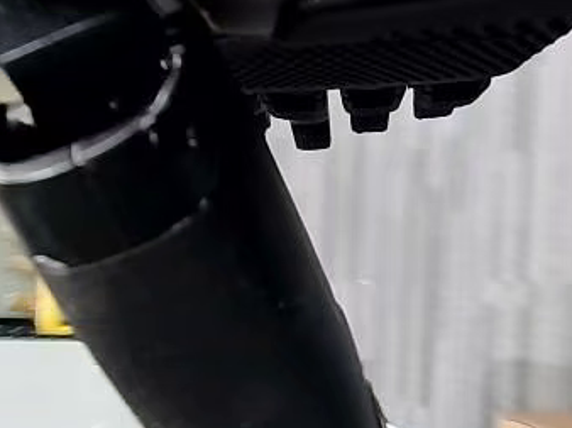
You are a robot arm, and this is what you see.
Query: Tell me the distance from the viewpoint to point (464, 249). In m, please. Number only.
Result: 0.975
Query: What's the distance to point (214, 286) from the camera position in m? Number only.
Result: 0.061
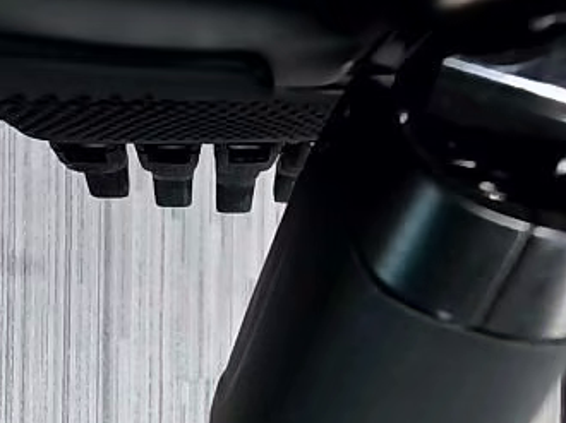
Query: Tell me the distance from the viewpoint to point (361, 399). In m, please. Number only.
Result: 0.064
Query: What's the distance to point (16, 379) from the camera position in m? Number only.
Result: 0.650
